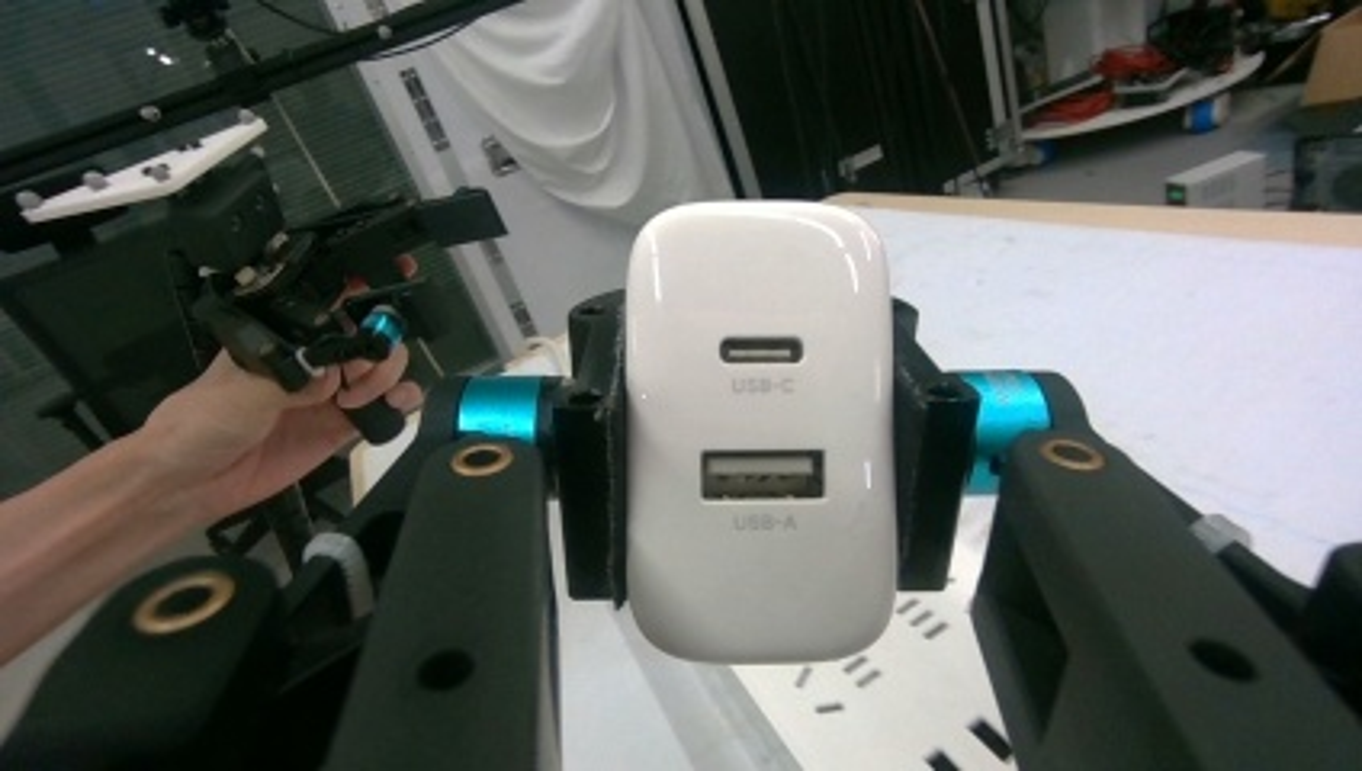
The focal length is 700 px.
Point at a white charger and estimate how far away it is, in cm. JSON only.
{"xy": [759, 338], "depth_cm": 9.4}
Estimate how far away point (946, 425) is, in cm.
8.7
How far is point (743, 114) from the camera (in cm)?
185.6
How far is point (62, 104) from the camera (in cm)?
185.4
